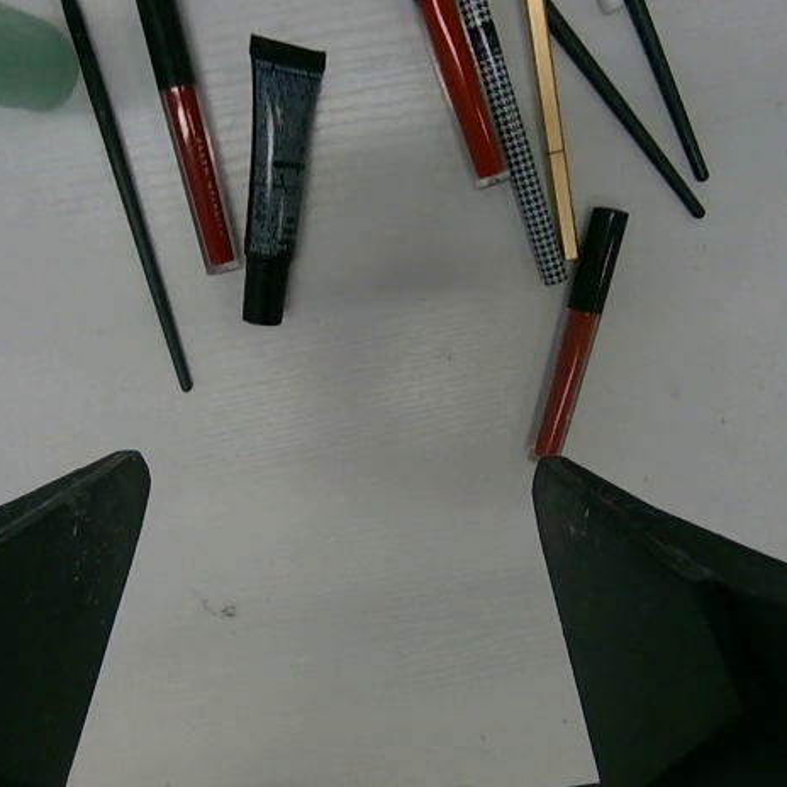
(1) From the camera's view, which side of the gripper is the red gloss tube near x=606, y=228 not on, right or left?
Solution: left
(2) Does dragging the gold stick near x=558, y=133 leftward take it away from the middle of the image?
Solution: no
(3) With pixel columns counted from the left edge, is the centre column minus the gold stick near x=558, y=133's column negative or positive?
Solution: negative
